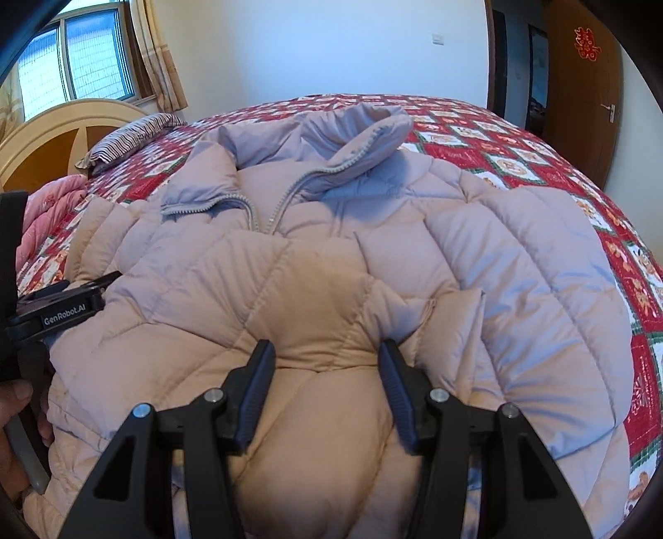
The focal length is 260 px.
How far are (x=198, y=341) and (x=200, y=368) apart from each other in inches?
0.56

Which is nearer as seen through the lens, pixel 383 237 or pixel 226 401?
pixel 226 401

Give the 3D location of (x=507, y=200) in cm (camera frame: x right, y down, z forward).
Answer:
(11.9, -5.3, 12.7)

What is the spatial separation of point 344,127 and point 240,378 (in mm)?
260

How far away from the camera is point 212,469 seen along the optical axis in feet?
0.150

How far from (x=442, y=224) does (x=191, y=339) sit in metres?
0.149

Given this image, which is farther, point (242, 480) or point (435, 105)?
point (435, 105)

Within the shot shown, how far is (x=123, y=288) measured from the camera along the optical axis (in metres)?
0.119

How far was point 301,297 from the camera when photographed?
0.375 ft

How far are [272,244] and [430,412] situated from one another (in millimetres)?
106

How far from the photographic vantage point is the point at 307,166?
255mm

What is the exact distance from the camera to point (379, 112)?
0.199 m

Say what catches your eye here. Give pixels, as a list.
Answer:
- wooden door (580, 83)

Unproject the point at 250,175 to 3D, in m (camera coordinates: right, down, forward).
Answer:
(-0.078, -0.115, 0.246)

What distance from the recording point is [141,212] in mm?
215

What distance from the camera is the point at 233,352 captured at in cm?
10.8

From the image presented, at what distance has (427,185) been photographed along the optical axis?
0.193 meters
